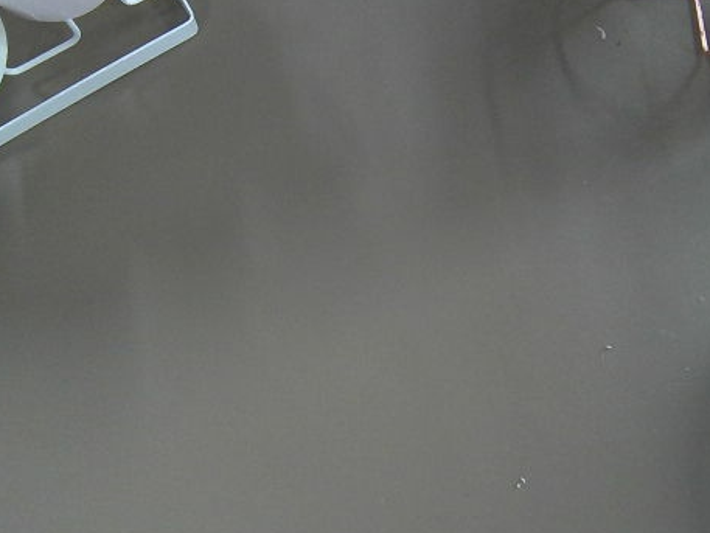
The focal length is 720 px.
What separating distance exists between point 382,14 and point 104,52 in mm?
152

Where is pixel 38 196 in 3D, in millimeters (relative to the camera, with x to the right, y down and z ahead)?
(-166, -37, 380)

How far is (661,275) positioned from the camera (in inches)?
15.21

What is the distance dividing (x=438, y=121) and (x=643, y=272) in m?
0.137

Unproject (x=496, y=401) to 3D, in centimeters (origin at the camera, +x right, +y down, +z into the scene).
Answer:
(7.3, 7.0, 37.3)

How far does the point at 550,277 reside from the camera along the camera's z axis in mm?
384

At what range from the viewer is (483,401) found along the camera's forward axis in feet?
1.222

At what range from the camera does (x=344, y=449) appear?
36.6 centimetres

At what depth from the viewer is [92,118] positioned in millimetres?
387

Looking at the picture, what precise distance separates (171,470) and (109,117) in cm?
18.8

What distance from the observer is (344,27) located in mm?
400

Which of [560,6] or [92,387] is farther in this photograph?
[560,6]

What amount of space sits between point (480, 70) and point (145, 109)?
0.183m

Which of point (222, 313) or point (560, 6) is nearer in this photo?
point (222, 313)

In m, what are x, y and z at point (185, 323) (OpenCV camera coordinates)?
(-0.087, 0.030, 0.373)

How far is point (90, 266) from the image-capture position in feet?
1.231

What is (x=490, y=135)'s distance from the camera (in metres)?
0.394

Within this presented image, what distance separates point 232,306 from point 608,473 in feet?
0.697

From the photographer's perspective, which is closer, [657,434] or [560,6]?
[657,434]

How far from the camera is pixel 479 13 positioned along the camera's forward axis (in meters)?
0.404

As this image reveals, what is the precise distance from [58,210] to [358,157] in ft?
0.524
